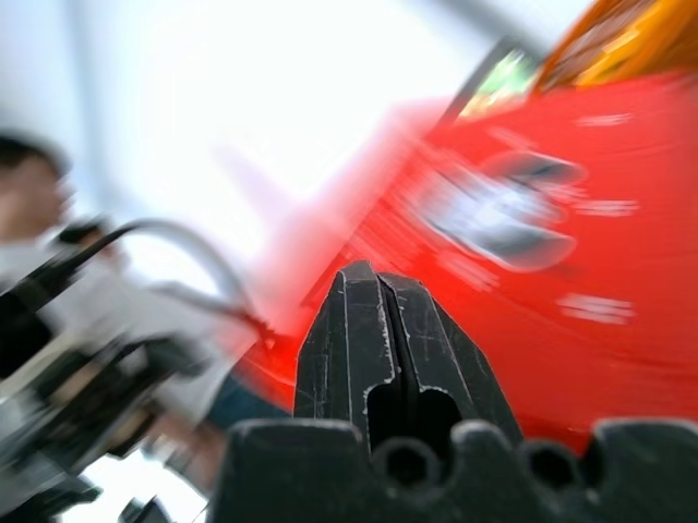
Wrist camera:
If I'm looking through this camera, how far away is point (461, 404)? Write numbers in words.
Sixty-one millimetres.
Need to know if point (344, 371) is further from the camera than point (36, 167). Write 1 for yes and 0 for no.
0
What's the camera's distance to point (474, 364)? Write numbers in words.
Sixty-eight millimetres.
